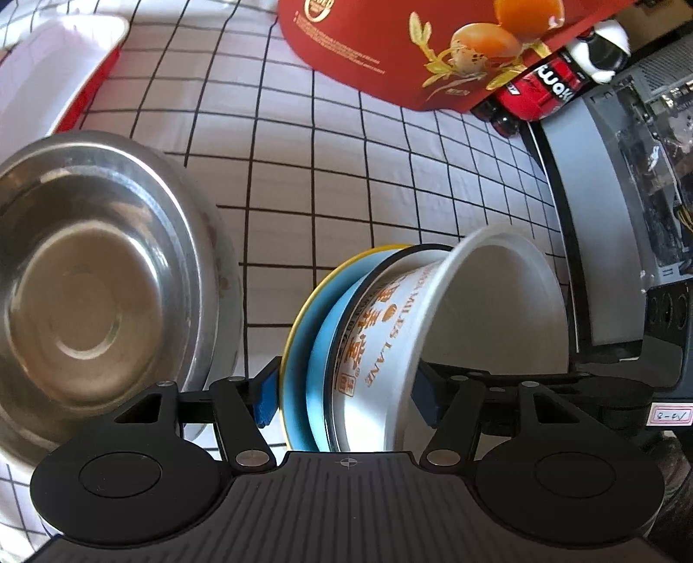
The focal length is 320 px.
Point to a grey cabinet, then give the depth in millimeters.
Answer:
(607, 225), 293 millimeters

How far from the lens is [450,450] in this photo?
0.06 m

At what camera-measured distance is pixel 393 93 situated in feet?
0.89

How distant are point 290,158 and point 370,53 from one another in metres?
0.12

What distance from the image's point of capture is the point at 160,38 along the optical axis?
0.19 metres

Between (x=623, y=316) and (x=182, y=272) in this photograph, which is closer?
(x=182, y=272)

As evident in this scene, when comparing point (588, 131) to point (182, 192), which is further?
point (588, 131)

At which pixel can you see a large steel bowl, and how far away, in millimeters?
(91, 277), 148 millimeters

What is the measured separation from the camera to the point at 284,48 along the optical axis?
0.25 m

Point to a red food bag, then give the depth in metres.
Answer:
(433, 48), 0.213 metres

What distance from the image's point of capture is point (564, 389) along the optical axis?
11.7 centimetres

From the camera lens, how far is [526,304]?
16.4 centimetres

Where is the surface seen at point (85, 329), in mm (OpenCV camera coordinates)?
(-154, 25, 143)

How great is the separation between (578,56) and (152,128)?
40.7 centimetres

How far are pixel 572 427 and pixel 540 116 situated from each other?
0.39m

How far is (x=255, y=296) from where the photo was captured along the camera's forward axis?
0.20 m

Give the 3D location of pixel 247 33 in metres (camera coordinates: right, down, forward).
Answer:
(-0.097, -0.245, 0.231)

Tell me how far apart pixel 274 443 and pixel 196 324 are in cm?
10.5

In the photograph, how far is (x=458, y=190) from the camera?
0.30 meters

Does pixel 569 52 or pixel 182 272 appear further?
pixel 569 52
